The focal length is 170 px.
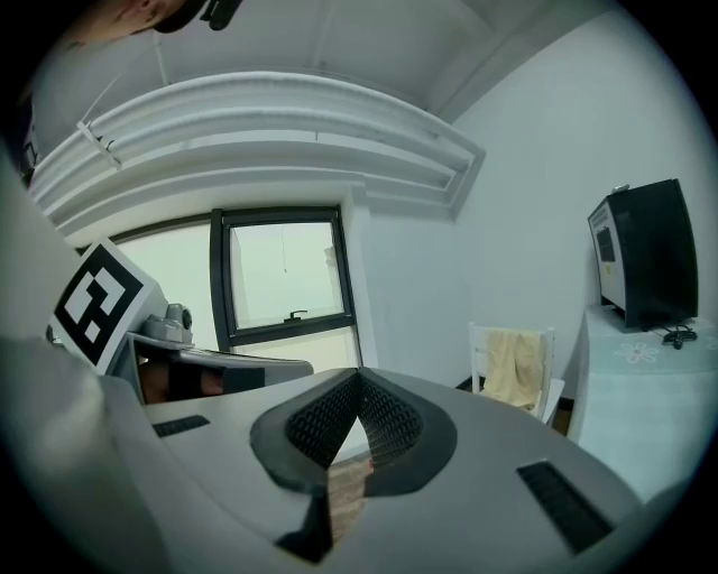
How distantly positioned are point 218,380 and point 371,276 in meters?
0.97

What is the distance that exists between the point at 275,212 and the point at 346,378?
4.395ft

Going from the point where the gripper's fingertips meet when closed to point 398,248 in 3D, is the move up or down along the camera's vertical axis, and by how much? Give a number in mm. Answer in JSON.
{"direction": "up", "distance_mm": 326}

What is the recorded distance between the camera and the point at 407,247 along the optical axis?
1220 mm

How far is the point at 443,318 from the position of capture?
125.9 cm

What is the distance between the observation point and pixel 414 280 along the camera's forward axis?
1.20 meters

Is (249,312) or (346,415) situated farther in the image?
(249,312)

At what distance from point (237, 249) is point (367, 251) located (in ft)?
2.97

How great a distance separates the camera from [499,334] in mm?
529

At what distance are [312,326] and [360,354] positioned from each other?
1.372 ft

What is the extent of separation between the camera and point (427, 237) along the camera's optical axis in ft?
4.30

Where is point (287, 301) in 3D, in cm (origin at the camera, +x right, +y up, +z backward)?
(-49.4, -10.4, -113.8)

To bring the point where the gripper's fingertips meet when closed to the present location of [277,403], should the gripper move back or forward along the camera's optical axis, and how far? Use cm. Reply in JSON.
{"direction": "back", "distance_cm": 4.7}

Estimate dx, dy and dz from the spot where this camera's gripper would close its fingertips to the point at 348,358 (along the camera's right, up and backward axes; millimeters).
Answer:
(-69, -502, -1138)

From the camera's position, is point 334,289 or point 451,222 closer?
point 334,289

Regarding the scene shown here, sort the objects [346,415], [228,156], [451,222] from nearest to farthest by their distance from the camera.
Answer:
[346,415], [228,156], [451,222]

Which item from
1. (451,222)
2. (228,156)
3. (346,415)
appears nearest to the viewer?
(346,415)

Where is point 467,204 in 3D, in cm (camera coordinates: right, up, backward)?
(98.0, 73.5, -128.6)

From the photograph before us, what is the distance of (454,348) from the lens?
4.183 feet

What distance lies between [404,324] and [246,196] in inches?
54.19

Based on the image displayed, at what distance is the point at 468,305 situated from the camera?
1381 millimetres

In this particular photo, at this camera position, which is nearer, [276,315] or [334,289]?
[276,315]

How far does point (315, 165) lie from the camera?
1.02 meters

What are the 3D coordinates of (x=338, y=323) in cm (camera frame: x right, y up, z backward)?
(-14.4, -27.0, -120.4)

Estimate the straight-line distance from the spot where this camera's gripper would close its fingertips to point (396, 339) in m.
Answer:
1.06

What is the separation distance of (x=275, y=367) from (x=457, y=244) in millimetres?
1707

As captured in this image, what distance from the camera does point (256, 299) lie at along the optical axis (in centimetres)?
106.0
